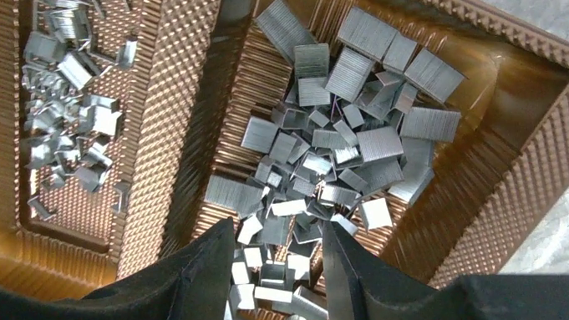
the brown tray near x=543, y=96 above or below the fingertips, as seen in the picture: above
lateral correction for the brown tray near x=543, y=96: right
